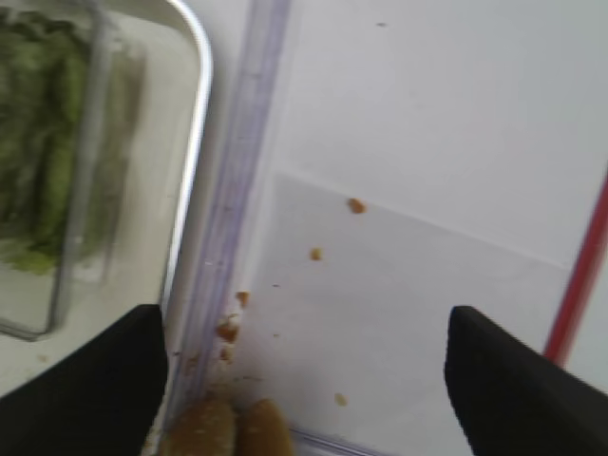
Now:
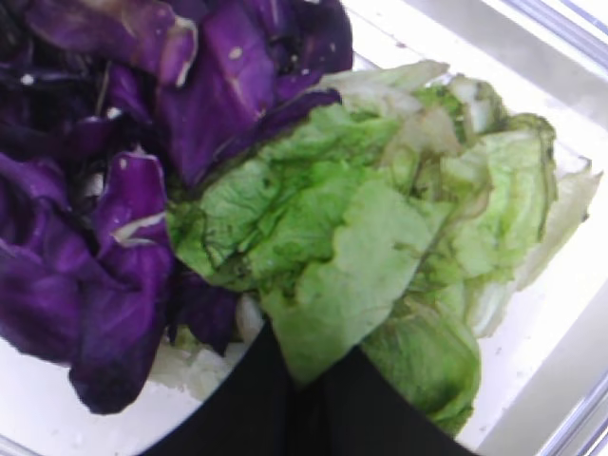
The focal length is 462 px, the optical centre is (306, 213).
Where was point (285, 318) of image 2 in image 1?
moved
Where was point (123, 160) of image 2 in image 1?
out of view
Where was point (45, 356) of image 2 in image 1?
out of view
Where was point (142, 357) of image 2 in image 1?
out of view
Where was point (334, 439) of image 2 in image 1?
on the gripper
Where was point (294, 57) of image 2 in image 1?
out of view
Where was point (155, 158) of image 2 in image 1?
out of view
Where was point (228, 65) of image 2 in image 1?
out of view
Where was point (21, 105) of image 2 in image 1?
out of view
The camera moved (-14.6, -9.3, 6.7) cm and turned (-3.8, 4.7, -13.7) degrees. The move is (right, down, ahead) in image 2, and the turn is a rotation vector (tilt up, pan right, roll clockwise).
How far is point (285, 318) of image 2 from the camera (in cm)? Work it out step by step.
In image 1: it moved, so can't triangulate
Estimated depth ≈ 9.1 cm
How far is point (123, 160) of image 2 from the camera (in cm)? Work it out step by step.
In image 1: out of view, so can't triangulate
Estimated depth ≈ 11.3 cm
